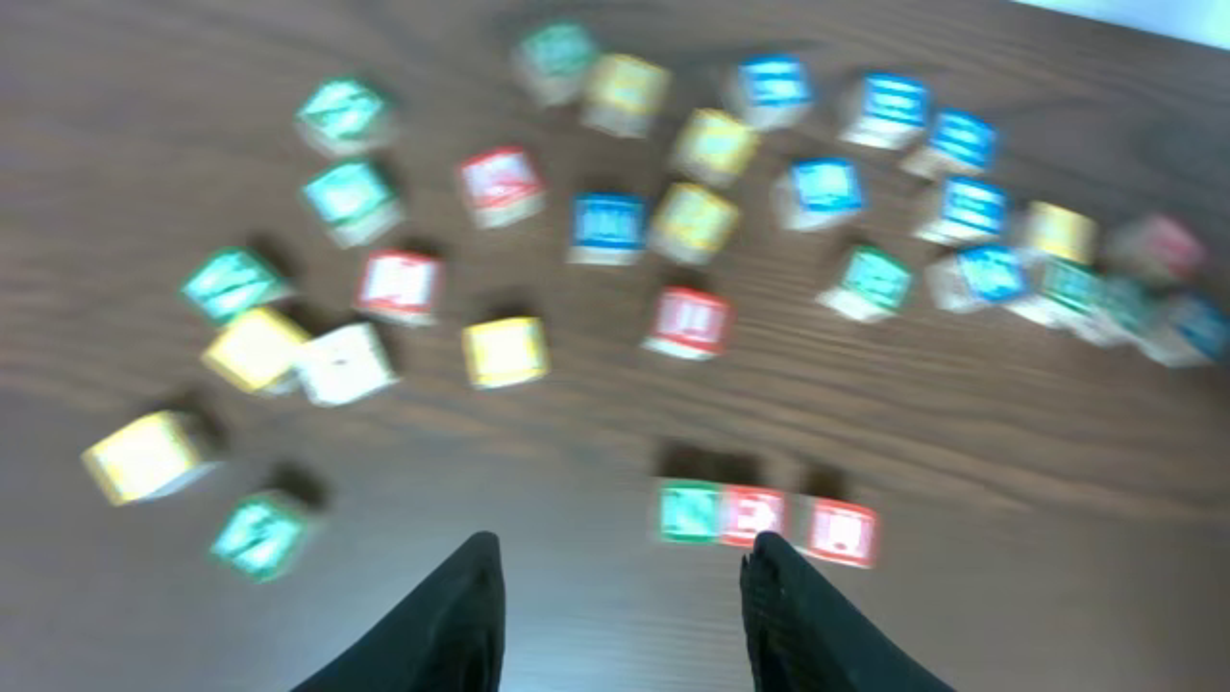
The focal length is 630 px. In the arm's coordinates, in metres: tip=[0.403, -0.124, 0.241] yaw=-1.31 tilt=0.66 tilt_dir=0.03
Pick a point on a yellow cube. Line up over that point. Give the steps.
Yellow cube: at (250, 354)
Where the gripper would land: (534, 491)
Offset right in the picture ≈ -0.137 m
Offset up in the picture ≈ 0.065 m
Picture right, in the arm's axes = (cos(yaw), sin(yaw)) = (cos(-1.31), sin(-1.31)) = (0.258, -0.966)
Picture up, in the arm's axes = (-sin(yaw), cos(yaw)) = (0.966, 0.258)
Move = offset right × picture right + offset up × picture up = -0.137 × (0.258, -0.966) + 0.065 × (0.966, 0.258) = (0.027, 0.149) m
New position = tip + move = (0.403, -0.124) + (0.027, 0.149) = (0.430, 0.025) m
Length of the move = √(0.027² + 0.149²) = 0.151 m
Lined up to begin with (within 0.02 m)? 0.151 ≥ 0.02, so no
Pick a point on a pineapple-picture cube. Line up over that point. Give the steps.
Pineapple-picture cube: at (694, 220)
Where the gripper would land: (534, 491)
Offset right in the picture ≈ 0.080 m
Offset up in the picture ≈ 0.146 m
Picture right, in the arm's axes = (cos(yaw), sin(yaw)) = (cos(-1.31), sin(-1.31)) = (0.258, -0.966)
Picture up, in the arm's axes = (-sin(yaw), cos(yaw)) = (0.966, 0.258)
Move = offset right × picture right + offset up × picture up = 0.080 × (0.258, -0.966) + 0.146 × (0.966, 0.258) = (0.162, -0.040) m
New position = tip + move = (0.403, -0.124) + (0.162, -0.040) = (0.565, -0.164) m
Length of the move = √(0.162² + (-0.040)²) = 0.167 m
Lined up to begin with (within 0.02 m)? 0.167 ≥ 0.02, so no
